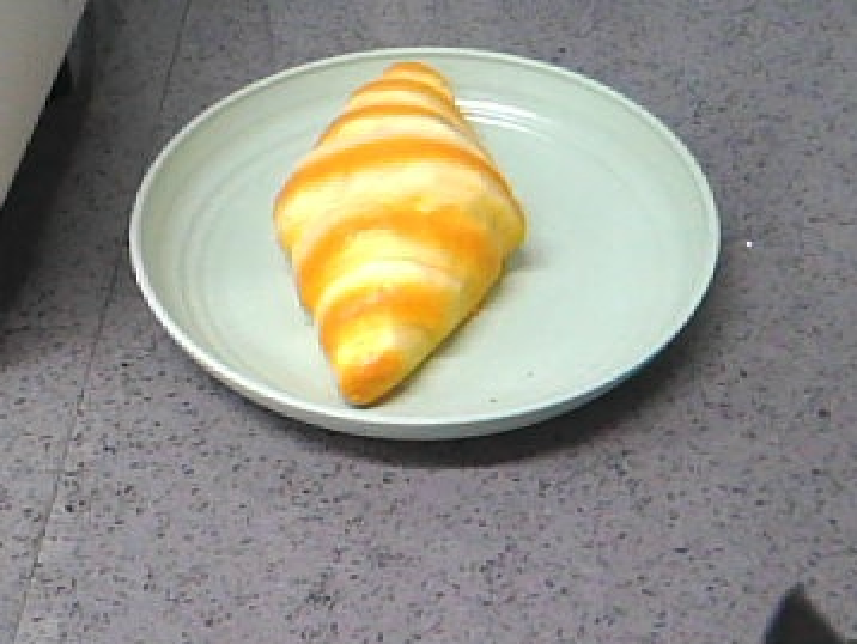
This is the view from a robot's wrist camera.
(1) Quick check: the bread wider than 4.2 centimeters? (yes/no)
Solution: yes
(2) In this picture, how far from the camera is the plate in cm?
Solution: 41.5 centimeters
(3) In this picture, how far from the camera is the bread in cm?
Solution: 36.9 centimeters
